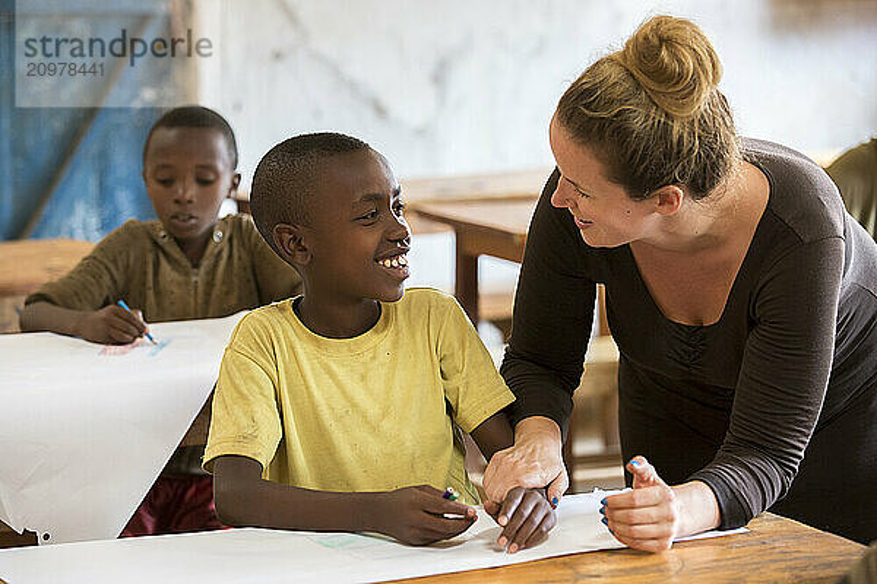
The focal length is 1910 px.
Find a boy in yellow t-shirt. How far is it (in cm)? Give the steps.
Location: (354, 370)
Opposite edges: (298, 136), (395, 536)
Size in the image = √((395 − 298)² + (536 − 136)²) = 412 px
Physical size ≈ 45.9 cm
Distance = focal length × physical size / size in the image = 1910 × 45.9 / 412 = 212.8 cm
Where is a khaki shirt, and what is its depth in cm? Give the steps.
Location: (174, 282)
Opposite edges: (25, 300), (300, 279)
Size in the image = √((300 − 25)² + (300 − 279)²) = 276 px
Physical size ≈ 42.5 cm
Distance = focal length × physical size / size in the image = 1910 × 42.5 / 276 = 294.1 cm
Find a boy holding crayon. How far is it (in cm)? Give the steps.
Location: (170, 282)
Opposite edges: (143, 533), (190, 107)
Size in the image = √((190 − 143)² + (533 − 107)²) = 429 px
Physical size ≈ 66.0 cm
Distance = focal length × physical size / size in the image = 1910 × 66.0 / 429 = 293.8 cm
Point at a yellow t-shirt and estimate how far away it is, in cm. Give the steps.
Location: (357, 399)
Opposite edges: (214, 408), (506, 387)
Size in the image = √((506 − 214)² + (408 − 387)²) = 293 px
Physical size ≈ 32.5 cm
Distance = focal length × physical size / size in the image = 1910 × 32.5 / 293 = 211.9 cm
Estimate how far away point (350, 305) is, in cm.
215.0
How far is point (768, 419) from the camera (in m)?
2.032
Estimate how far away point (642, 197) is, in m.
2.039
